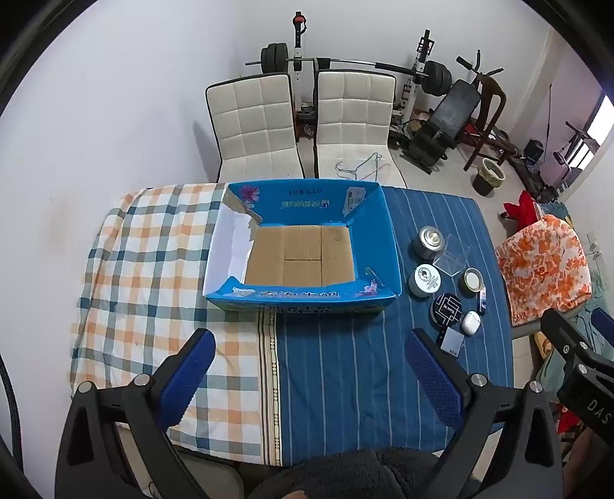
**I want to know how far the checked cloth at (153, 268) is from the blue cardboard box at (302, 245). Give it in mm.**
Roughly 380 mm in a straight line.

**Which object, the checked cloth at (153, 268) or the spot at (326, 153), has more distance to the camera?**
The spot at (326, 153), by depth.

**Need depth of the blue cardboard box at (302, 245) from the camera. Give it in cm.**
The blue cardboard box at (302, 245) sits about 53.5 cm away.

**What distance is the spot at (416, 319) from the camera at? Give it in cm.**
The camera is 46.4 cm from the spot at (416, 319).

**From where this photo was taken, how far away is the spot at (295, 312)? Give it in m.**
It's about 0.465 m away.

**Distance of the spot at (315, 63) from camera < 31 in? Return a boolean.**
false

